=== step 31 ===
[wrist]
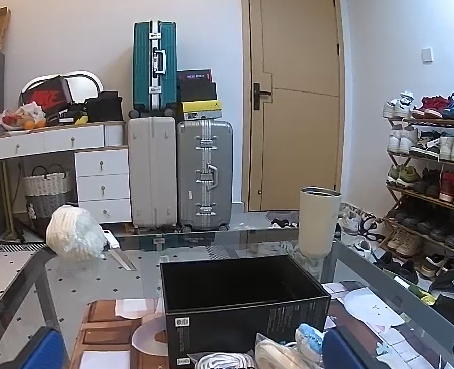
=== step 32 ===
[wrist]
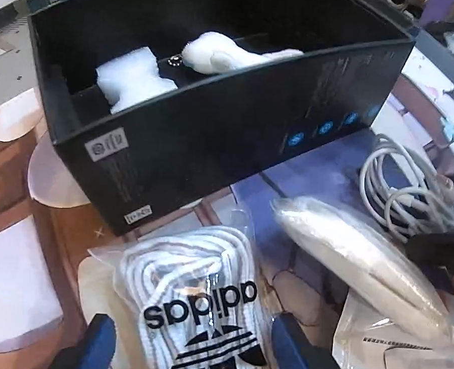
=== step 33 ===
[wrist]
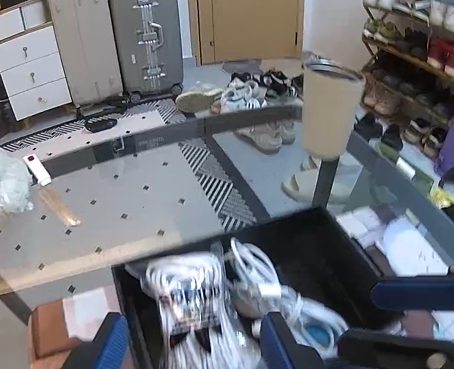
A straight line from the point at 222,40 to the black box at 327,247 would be 2.26 m long.
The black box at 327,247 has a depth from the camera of 0.25 m.
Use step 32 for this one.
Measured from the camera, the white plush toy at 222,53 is 0.19 m away.
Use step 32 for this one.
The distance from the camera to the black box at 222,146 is 0.13 m.
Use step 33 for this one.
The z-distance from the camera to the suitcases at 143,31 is 1.46 m.
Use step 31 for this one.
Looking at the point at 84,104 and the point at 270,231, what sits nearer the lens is the point at 270,231.
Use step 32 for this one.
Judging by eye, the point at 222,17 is 0.21 m from the camera.
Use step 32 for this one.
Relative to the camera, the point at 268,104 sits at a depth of 0.12 m.
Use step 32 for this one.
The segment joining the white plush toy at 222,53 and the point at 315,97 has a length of 0.08 m.
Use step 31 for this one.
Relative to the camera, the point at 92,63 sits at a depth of 2.12 m.
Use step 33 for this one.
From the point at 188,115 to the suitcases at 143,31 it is 0.54 m.
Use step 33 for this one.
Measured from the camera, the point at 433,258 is 0.30 m away.
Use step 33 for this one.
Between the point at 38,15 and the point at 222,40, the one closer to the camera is the point at 38,15.
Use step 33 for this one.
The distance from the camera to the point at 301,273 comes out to 0.28 m.
